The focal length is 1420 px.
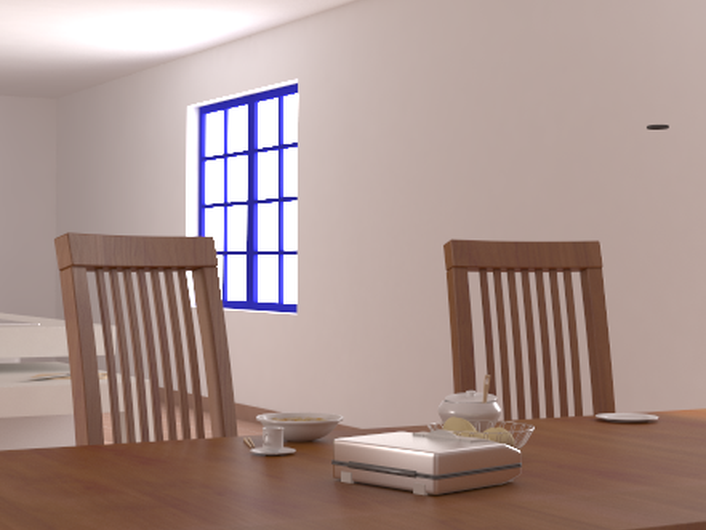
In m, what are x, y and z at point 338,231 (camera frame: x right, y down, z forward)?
(-0.08, -0.19, 8.16)

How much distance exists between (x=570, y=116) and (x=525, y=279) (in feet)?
11.8

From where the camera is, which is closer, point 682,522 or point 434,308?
point 682,522

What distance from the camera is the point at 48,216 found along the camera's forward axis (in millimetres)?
12671

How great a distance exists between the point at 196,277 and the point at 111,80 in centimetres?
919

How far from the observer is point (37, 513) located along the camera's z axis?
5.05ft

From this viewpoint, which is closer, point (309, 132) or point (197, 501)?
point (197, 501)

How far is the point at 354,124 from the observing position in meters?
8.01

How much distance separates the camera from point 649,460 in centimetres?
200

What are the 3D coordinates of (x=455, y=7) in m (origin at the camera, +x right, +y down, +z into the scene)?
(0.51, -1.29, 7.13)

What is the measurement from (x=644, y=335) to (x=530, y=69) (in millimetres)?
1425

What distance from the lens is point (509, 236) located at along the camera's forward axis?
6724mm

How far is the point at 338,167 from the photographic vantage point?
8168mm

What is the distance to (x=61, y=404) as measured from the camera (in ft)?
14.0

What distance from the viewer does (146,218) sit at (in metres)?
10.8

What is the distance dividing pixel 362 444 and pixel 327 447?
1.20ft

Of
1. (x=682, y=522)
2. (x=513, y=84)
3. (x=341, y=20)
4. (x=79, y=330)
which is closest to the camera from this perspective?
(x=682, y=522)

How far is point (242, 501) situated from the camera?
1.62 m

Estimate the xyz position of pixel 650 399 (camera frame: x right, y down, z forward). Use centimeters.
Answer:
(122, 55, 587)

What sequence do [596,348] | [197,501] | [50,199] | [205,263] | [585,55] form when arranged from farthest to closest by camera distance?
1. [50,199]
2. [585,55]
3. [596,348]
4. [205,263]
5. [197,501]

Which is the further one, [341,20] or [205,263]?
[341,20]

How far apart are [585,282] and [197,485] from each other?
1350 millimetres

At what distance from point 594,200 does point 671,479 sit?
444 cm
